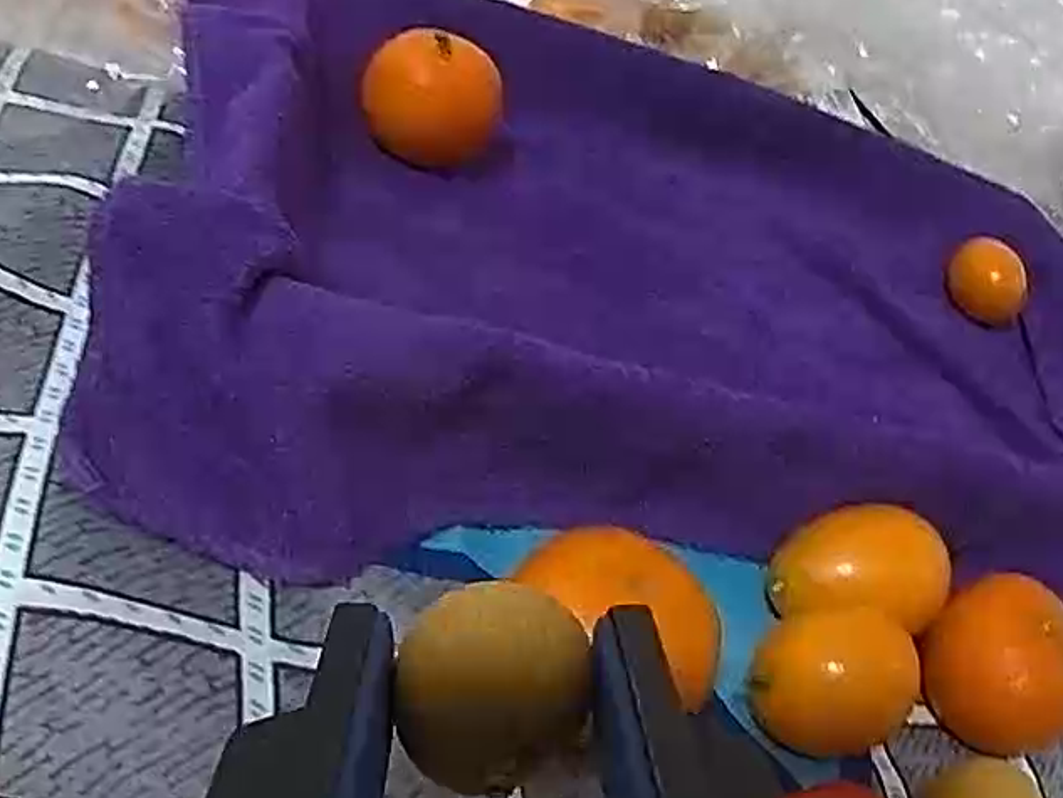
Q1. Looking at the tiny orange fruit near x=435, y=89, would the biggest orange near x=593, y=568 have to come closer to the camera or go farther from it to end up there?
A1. farther

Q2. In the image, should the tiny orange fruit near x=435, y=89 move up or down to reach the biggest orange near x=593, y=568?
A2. down

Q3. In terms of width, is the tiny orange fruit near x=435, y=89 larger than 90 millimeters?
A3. no

